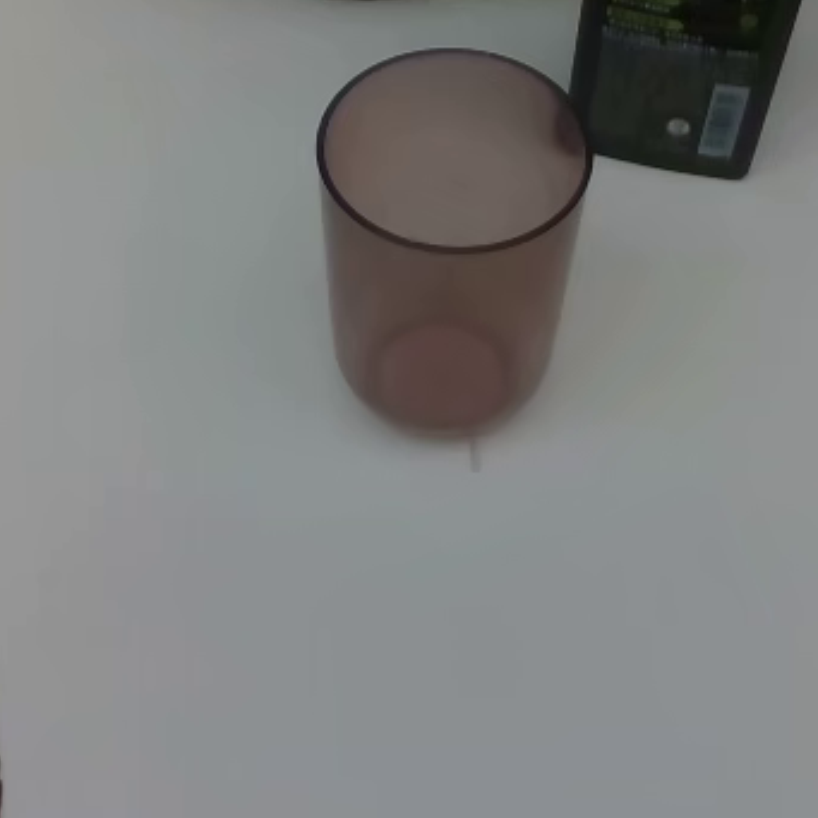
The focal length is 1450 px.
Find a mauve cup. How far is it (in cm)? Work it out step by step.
Location: (454, 154)
Endpoints: (454, 51), (454, 435)
Size in pixels = 435 - 51 = 384 px
True size ≈ 10.8 cm
Depth = focal length × true size / size in pixels = 1450 × 10.8 / 384 = 40.8 cm
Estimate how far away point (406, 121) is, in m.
0.382
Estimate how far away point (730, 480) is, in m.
0.416
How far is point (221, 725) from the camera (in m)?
0.365
